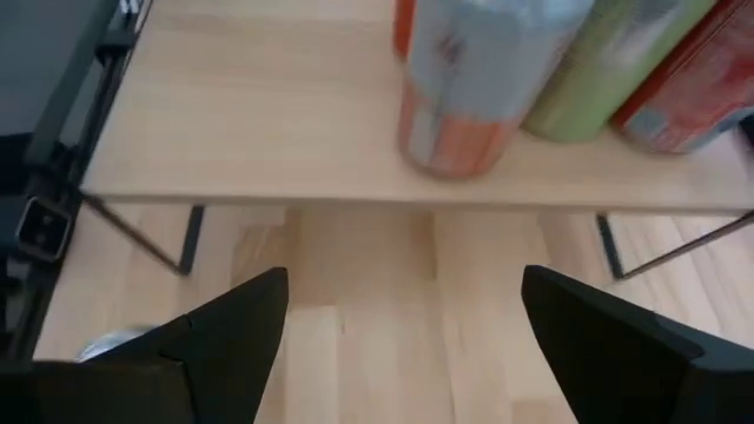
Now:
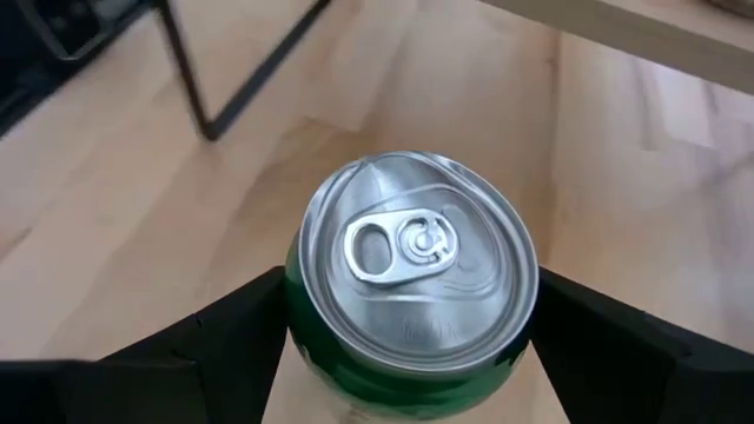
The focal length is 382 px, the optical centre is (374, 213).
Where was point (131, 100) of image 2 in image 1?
[115, 268]
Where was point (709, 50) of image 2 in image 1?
[442, 198]
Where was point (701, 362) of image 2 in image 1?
on the gripper
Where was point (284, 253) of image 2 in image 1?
hidden
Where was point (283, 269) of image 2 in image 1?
on the gripper
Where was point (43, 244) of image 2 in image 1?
hidden
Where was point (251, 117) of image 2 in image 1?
[206, 244]
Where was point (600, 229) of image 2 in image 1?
[466, 230]
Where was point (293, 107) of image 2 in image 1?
[232, 224]
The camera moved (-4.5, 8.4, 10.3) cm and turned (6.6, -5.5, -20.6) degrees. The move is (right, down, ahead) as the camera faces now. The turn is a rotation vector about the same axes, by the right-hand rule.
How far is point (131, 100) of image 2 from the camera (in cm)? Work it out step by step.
Match in image 1: (115, 268)
Lens distortion: small
Without the rotation = (115, 268) rotated by (-6.6, 5.5, 20.6) degrees = (153, 224)
Shift in y = 224 - 100 = 124 px
Pixels from centre = 224 - 213 = 11 px
Depth = (focal length × move down - pixels from centre × move ahead) / shift = (382 × 8.4 - 11 × 10.3) / 124 = (3208.8 - 113.3) / 124 = 3095.5 / 124 = 25.0 cm
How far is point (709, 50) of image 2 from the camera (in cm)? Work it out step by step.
Match in image 1: (442, 198)
Lens distortion: small
Without the rotation = (442, 198) rotated by (-6.6, 5.5, 20.6) degrees = (473, 274)
Shift in x = 473 - 709 = -236 px
Pixels from centre = 473 - 374 = 99 px
Depth = (focal length × move right - pixels from centre × move ahead) / shift = (382 × (-4.5) - 99 × 10.3) / (-236) = (-1719 - 1019.7) / (-236) = -2738.7 / (-236) = 11.6 cm
